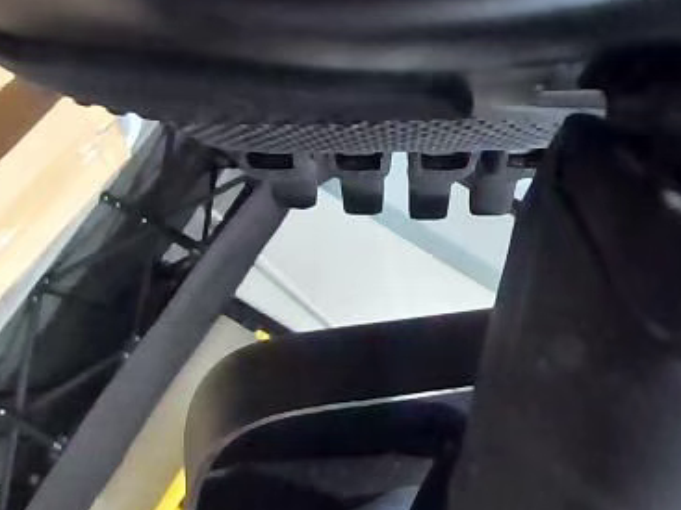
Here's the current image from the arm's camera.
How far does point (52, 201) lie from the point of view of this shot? about 60.4 cm
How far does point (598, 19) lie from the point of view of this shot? about 4.4 cm
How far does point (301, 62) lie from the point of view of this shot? about 5.2 cm
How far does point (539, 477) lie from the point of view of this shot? about 5.9 cm
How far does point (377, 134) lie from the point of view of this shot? about 8.1 cm
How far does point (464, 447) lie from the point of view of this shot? about 7.6 cm
